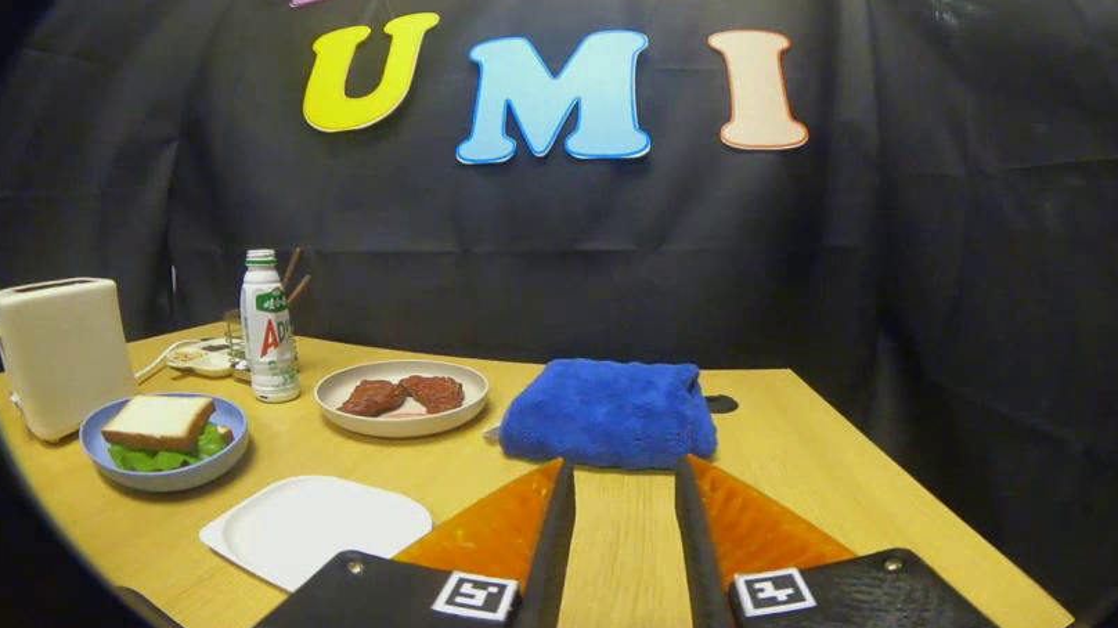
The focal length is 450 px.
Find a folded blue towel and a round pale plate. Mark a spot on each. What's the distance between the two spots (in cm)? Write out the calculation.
Folded blue towel: pixel (610, 412), depth ≈ 37.8 cm
Round pale plate: pixel (401, 399), depth ≈ 46.9 cm
Gap across the image ≈ 24.9 cm
Depth gap = 46.9 − 37.8 = 9.1 cm
Total distance = √(gap across the image² + depth gap²) = √(24.9² + 9.1²) = 26.5 cm
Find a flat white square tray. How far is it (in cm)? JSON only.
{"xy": [313, 526], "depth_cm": 20.8}
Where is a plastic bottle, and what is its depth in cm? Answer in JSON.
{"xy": [269, 327], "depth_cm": 40.5}
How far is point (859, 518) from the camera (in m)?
0.26
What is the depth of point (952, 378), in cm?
56.7
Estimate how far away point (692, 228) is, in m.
0.74
